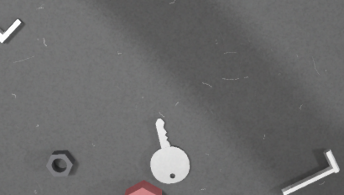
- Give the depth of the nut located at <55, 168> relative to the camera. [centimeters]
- 32.6 cm.
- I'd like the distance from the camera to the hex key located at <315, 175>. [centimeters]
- 32.5 cm.
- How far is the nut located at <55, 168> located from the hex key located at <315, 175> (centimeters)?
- 18.3 cm.
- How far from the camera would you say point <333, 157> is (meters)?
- 0.322 m.
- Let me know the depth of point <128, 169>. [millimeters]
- 331 mm.
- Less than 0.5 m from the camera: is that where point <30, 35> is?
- Yes.
